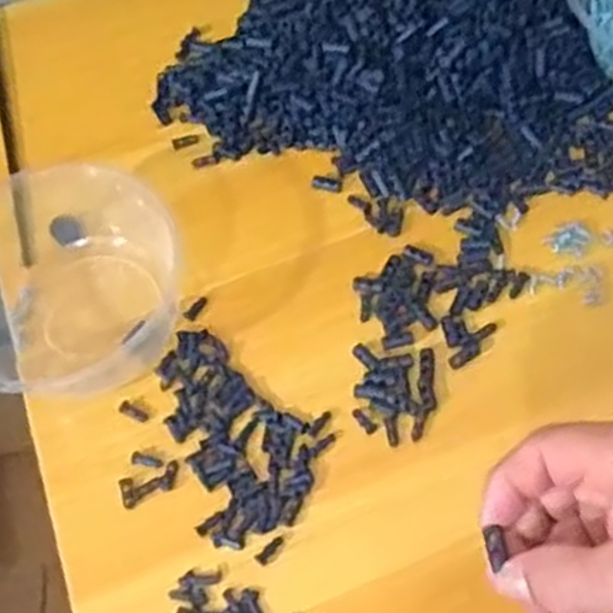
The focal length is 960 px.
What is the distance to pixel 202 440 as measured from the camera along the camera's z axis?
1.729ft

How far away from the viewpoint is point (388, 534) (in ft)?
1.58

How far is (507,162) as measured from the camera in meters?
0.57

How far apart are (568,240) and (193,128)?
254mm

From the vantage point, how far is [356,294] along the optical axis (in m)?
0.55

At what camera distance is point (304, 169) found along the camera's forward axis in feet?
1.99

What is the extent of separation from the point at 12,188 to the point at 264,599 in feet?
1.05

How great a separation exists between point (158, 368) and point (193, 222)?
0.10 metres

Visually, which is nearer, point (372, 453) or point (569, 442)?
point (569, 442)

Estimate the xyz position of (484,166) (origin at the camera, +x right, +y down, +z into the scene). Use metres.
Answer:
(0.107, -0.084, 0.573)

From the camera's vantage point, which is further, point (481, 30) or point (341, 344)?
point (481, 30)

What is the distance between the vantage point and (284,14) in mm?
643

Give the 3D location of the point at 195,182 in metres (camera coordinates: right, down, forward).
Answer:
(-0.068, -0.077, 0.620)

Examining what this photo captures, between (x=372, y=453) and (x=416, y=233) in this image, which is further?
(x=416, y=233)

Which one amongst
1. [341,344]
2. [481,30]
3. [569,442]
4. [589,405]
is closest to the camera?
[569,442]

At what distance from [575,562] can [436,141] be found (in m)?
0.32

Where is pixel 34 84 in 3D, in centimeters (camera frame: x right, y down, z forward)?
(-18.2, -14.9, 69.0)

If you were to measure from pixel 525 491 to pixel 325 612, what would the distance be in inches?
6.14

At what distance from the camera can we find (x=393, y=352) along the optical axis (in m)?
0.53

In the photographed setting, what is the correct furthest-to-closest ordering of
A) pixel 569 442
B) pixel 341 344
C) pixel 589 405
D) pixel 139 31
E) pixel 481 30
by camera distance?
pixel 139 31 > pixel 481 30 > pixel 341 344 > pixel 589 405 > pixel 569 442

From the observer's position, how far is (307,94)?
60.8 centimetres

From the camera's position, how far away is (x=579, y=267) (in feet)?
1.75

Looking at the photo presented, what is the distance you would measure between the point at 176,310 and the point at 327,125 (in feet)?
0.49
